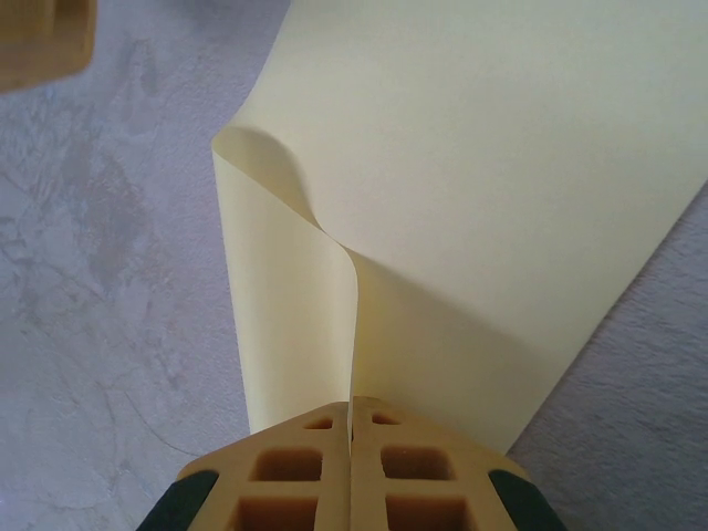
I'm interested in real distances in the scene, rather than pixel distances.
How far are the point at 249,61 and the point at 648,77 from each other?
0.309 ft

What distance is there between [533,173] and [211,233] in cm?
8.8

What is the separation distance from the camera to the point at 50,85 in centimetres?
19.3

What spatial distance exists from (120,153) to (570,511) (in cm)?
16.8

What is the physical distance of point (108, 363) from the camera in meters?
0.159

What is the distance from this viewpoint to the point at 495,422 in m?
0.079

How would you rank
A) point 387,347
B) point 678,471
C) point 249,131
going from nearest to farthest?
point 678,471
point 387,347
point 249,131

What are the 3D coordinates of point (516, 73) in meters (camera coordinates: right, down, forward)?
(0.030, -0.034, 0.079)

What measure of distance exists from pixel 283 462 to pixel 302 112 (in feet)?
0.259

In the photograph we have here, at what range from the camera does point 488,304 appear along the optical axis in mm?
80

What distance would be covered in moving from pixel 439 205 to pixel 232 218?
0.061 metres

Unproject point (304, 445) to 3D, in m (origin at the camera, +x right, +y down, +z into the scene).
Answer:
(-0.008, 0.030, 0.072)

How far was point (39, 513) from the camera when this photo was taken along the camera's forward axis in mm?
190

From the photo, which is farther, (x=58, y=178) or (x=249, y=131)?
(x=58, y=178)

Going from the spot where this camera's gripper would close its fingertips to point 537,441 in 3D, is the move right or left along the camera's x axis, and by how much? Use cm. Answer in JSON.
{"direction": "right", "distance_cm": 3.2}

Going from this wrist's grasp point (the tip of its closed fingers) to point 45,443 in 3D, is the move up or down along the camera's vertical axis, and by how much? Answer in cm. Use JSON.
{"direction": "down", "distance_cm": 4.5}

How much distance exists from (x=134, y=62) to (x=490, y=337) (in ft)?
0.496

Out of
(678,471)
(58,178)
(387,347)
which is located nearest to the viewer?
(678,471)

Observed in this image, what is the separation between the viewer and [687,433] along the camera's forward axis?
0.064 m

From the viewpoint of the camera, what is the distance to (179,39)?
137 millimetres

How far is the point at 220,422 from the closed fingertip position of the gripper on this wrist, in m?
0.049

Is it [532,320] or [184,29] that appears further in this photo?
[184,29]

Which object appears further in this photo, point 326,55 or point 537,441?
point 326,55

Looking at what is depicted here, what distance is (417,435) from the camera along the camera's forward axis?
0.074m

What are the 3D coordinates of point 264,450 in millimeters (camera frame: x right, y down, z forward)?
(-14, 31, 71)

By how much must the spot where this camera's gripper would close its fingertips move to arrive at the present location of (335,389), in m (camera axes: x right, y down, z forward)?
(-0.004, -0.005, 0.007)

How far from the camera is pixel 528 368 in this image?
0.076m
